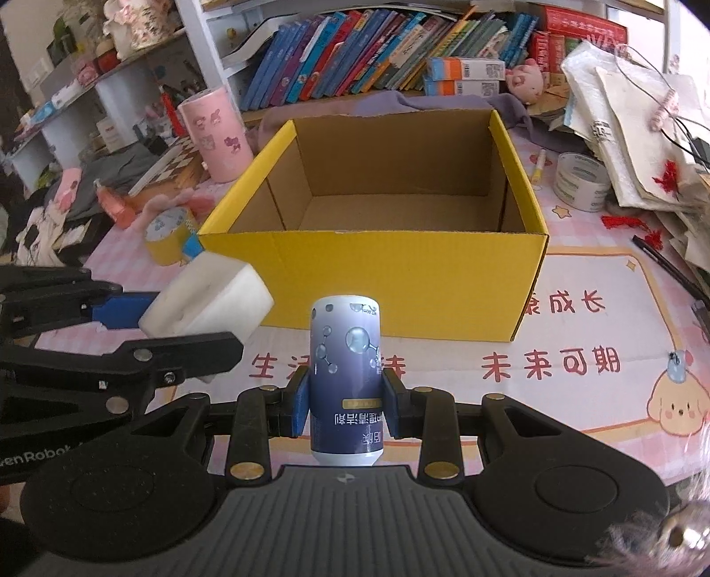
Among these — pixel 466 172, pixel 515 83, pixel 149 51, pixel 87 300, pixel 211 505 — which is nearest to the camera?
pixel 211 505

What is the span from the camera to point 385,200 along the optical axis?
39.8 centimetres

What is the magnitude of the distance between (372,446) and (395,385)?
0.090 feet

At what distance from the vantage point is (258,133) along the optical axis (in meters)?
0.546

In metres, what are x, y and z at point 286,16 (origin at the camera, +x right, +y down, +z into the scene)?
(-0.129, -0.624, 0.536)

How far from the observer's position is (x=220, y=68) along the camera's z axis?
514 millimetres

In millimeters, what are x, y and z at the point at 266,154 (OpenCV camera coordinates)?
(-78, -141, 303)

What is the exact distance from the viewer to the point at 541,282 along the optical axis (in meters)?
0.282

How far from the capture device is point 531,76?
1.406 ft

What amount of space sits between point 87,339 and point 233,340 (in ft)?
1.254

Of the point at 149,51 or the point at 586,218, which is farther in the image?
the point at 149,51

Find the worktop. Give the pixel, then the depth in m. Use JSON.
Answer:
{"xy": [577, 377], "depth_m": 0.217}

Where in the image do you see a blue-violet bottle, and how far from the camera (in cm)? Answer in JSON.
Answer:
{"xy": [345, 377], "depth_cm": 12.3}

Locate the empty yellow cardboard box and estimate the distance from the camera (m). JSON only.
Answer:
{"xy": [399, 283], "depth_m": 0.224}

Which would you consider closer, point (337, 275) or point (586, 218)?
point (337, 275)

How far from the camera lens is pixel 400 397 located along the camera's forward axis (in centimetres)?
10.1

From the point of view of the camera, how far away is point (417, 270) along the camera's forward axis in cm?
21.1

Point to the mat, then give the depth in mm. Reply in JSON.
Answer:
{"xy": [577, 311], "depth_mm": 253}

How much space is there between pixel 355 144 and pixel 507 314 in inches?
9.99

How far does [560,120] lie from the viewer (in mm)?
408

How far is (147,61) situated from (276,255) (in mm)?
1048
